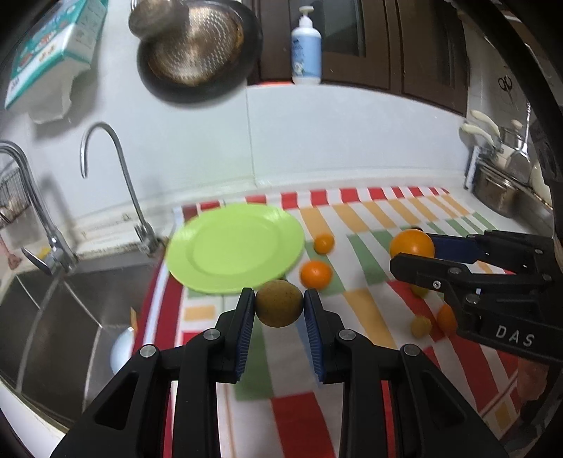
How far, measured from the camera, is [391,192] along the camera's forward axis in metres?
0.470

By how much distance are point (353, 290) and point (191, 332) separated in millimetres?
204

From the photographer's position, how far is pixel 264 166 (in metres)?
0.418

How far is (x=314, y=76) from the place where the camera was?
1.086 feet

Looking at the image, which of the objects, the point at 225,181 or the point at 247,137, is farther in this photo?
the point at 225,181

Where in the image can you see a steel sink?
(60, 317)

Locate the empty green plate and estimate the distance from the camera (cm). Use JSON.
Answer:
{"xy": [235, 248], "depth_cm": 33.0}

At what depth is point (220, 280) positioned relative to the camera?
0.270 metres

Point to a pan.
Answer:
(197,49)

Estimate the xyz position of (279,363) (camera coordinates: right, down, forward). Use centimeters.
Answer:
(0.0, 12.2, 19.0)

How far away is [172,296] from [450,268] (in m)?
0.301

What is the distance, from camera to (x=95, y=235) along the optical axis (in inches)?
15.32

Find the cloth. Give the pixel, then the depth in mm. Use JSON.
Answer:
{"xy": [369, 226], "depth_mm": 372}

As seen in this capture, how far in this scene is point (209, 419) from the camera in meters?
0.041

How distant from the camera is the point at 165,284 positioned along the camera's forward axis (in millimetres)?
279

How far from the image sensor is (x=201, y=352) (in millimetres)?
66

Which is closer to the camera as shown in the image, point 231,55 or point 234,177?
point 231,55

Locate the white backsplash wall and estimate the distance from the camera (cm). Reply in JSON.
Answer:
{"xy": [352, 148], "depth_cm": 42.6}

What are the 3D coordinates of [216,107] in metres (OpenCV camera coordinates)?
(-0.114, -0.238, 0.329)

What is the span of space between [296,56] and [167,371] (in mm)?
475

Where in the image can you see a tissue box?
(53, 53)

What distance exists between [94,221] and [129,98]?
0.299 metres

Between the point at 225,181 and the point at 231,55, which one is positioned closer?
the point at 231,55
